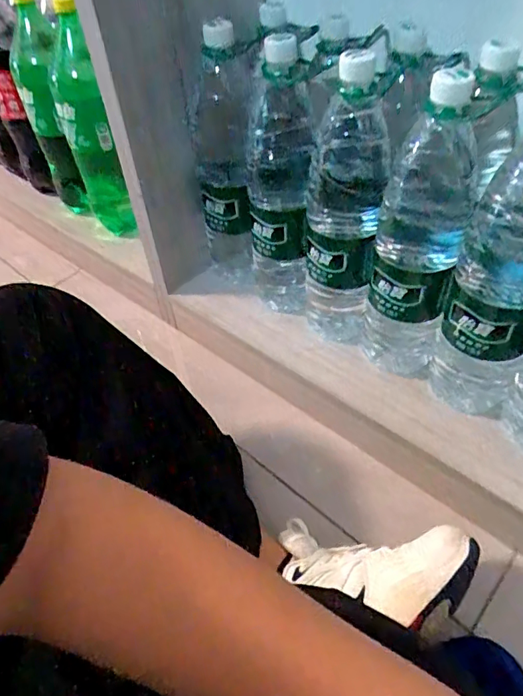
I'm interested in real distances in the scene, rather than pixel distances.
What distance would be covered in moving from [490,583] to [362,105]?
0.498 metres

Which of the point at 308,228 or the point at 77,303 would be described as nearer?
the point at 77,303

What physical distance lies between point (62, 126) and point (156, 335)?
1.127 ft

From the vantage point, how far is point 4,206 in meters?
1.011

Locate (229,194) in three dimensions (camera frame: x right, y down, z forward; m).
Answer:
(-0.039, -0.191, 0.618)

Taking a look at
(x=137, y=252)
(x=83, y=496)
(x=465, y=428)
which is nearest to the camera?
(x=83, y=496)

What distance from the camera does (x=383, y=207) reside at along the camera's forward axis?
0.512 meters

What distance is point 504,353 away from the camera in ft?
1.613

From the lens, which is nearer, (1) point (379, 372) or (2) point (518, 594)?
(2) point (518, 594)

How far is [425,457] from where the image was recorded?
57.4cm

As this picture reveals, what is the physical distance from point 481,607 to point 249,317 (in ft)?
1.400

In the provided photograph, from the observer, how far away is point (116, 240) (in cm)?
91.7

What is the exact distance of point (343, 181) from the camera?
1.755 feet

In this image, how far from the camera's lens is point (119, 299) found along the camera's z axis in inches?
33.12

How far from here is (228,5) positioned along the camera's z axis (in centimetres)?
50.7

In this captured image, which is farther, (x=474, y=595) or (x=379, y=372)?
(x=379, y=372)

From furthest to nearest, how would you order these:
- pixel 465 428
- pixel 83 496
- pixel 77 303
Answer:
1. pixel 465 428
2. pixel 77 303
3. pixel 83 496

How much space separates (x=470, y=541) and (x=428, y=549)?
0.147ft

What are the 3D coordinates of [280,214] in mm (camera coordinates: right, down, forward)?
(22, -159, 589)

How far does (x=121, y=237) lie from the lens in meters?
0.906

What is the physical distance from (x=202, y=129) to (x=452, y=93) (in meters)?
0.353

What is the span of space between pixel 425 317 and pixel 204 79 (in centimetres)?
35.5

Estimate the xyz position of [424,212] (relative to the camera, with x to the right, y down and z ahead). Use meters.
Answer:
(0.162, -0.135, 0.494)
